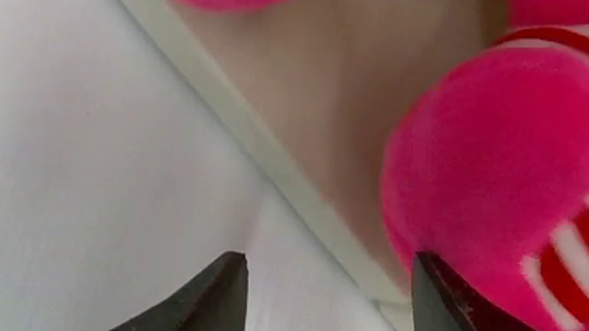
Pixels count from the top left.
Q1. How much further along its pointing direction must the tool tip go to reach the level of the pink toy at x=556, y=164?
A1. 0.009 metres

Q2. Compared with the jaws, is the pink toy at x=556, y=164 on the left or the right?
A2. Right

